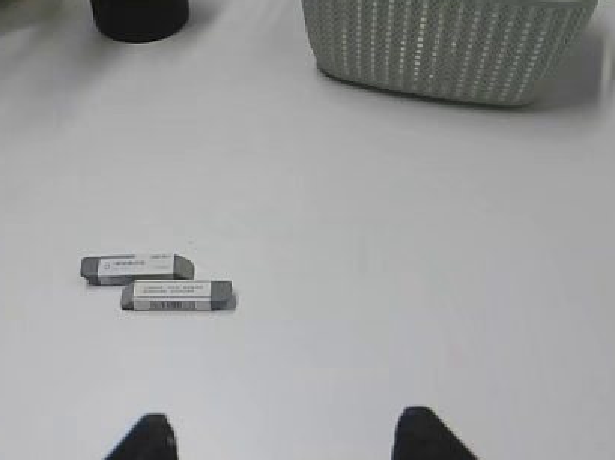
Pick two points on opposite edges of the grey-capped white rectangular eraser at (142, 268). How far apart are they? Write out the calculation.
Real size ≈ 6.3 cm
Edge pixels: (81, 272), (192, 266)
Apparent size = √((192 − 81)² + (272 − 266)²) = 111 px
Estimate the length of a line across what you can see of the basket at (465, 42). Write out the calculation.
Real size ≈ 17.2 cm
Edge pixels: (312, 44), (570, 44)
Apparent size = 570 − 312 = 258 px
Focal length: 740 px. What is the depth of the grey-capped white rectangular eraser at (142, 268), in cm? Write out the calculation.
Depth = focal length × real size ÷ apparent size = 740 × 6.3 ÷ 111 = 42.0 cm
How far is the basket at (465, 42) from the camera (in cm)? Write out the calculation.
Depth = focal length × real size ÷ apparent size = 740 × 17.2 ÷ 258 = 49.3 cm
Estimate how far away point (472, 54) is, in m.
0.49
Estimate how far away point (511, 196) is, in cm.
47.2
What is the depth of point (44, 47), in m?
0.57
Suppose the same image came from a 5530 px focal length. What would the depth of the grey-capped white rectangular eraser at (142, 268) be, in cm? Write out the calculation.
Depth = focal length × real size ÷ apparent size = 5530 × 6.3 ÷ 111 = 313.9 cm
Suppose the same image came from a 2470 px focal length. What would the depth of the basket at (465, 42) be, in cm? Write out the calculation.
Depth = focal length × real size ÷ apparent size = 2470 × 17.2 ÷ 258 = 164.7 cm
